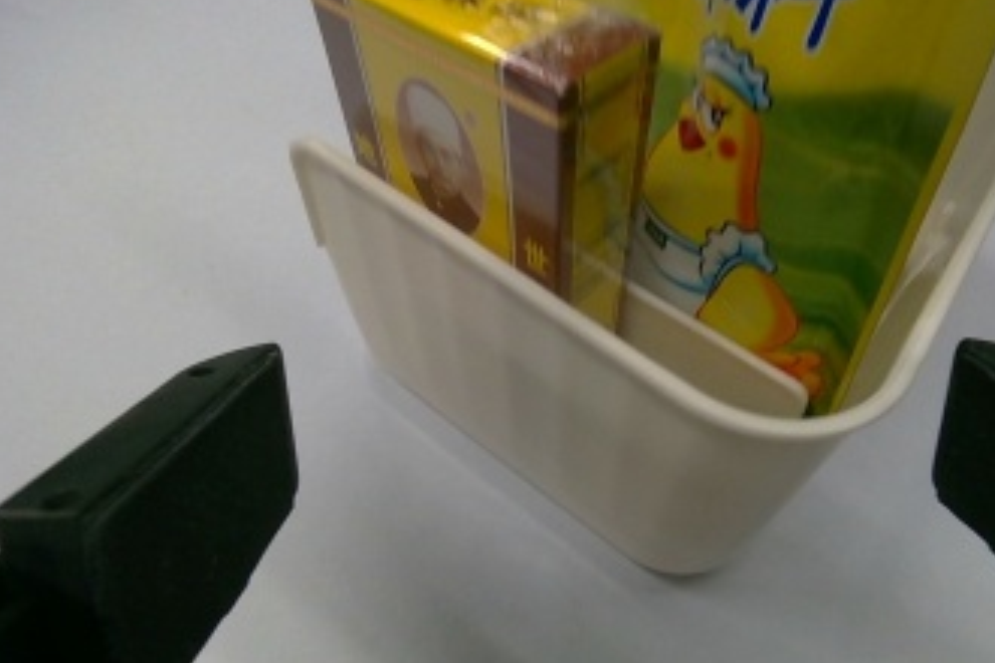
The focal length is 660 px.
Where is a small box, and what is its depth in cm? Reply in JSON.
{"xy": [495, 76], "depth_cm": 9.6}
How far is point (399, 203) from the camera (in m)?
0.12
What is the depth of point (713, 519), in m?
0.13
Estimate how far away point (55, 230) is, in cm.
24.2
